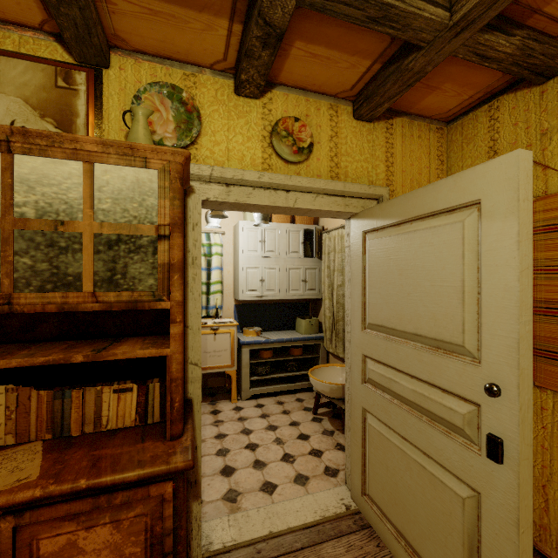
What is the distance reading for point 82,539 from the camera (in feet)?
3.22

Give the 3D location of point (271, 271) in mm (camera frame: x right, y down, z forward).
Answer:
(-107, -107, 4035)

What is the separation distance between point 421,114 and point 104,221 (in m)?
2.33

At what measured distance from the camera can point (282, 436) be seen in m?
2.93

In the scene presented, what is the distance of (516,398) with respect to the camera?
40.2 inches

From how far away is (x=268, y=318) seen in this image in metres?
4.53

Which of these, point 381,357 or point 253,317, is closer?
point 381,357

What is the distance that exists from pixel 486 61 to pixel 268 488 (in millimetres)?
3136

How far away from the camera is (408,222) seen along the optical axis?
1551 millimetres

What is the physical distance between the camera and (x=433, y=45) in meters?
1.38

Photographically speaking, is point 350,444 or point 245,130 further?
point 350,444

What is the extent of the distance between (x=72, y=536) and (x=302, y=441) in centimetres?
222

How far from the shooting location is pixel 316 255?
13.6 ft

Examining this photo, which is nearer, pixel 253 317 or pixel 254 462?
pixel 254 462

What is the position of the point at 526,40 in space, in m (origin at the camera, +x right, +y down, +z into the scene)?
(1.26, -1.21, 1.42)

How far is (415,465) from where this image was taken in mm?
1477

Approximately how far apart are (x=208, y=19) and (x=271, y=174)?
0.78 metres

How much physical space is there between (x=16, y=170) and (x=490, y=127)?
2.70 meters

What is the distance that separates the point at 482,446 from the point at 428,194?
3.74ft

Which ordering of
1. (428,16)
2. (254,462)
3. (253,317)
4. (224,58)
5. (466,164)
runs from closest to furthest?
(428,16)
(224,58)
(466,164)
(254,462)
(253,317)

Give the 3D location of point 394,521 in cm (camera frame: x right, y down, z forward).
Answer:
(67, 142, 163)

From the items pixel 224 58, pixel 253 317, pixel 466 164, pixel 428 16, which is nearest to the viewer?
pixel 428 16

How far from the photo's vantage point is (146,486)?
103cm
